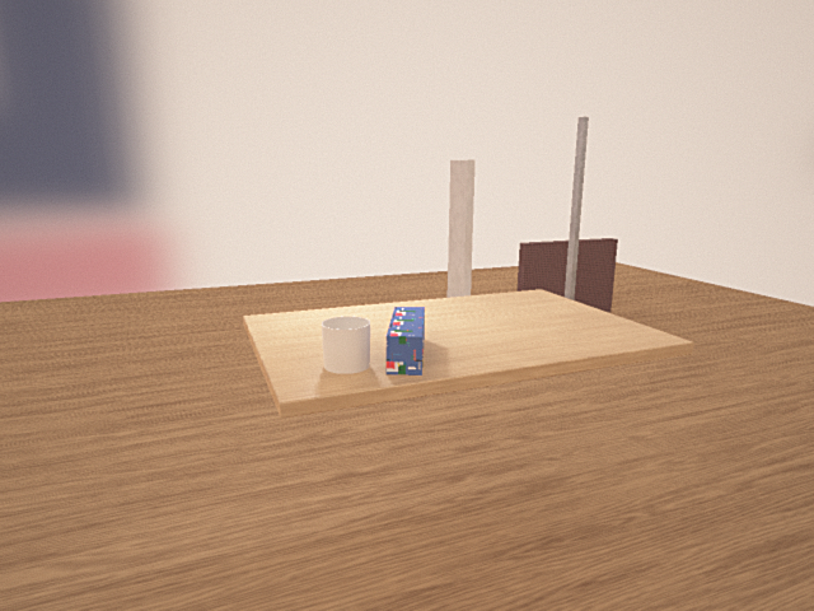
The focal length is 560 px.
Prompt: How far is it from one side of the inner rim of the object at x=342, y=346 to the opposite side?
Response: 3.7 inches

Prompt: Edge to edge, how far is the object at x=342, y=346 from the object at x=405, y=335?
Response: 1.4 inches

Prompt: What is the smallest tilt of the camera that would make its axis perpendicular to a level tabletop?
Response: 76°

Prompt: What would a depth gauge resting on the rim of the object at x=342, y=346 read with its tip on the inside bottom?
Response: 3.3 inches

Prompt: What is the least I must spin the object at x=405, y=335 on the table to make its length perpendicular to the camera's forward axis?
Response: 87°

